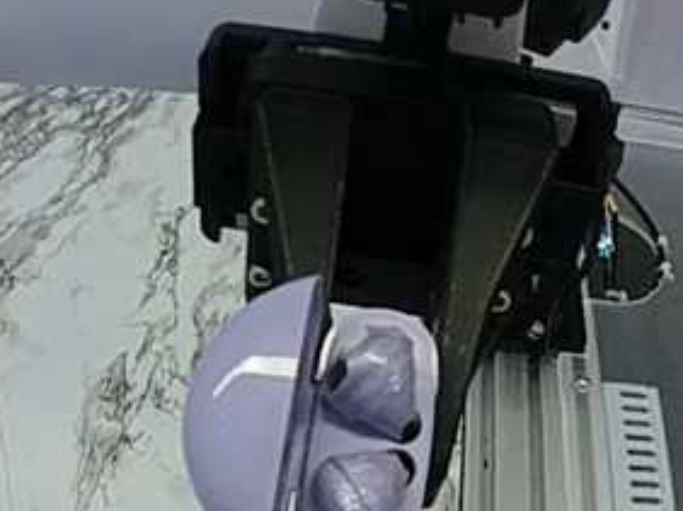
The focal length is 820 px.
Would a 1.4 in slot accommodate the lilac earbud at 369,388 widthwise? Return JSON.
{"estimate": true}
